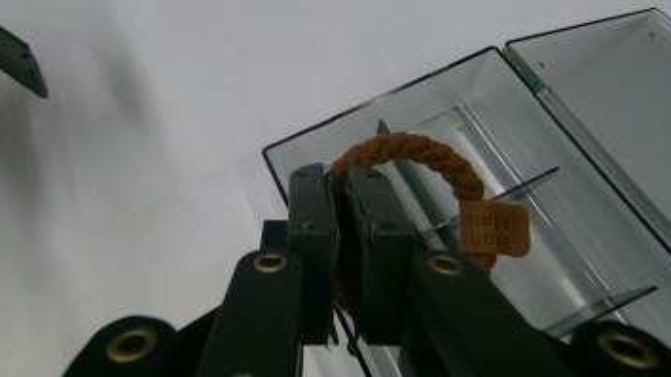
1. Need depth of the small tan tag from the camera. Round it.
Roughly 0.09 m.
2. Would you say the small tan tag is wider than 0.027 m? Return a boolean.
False
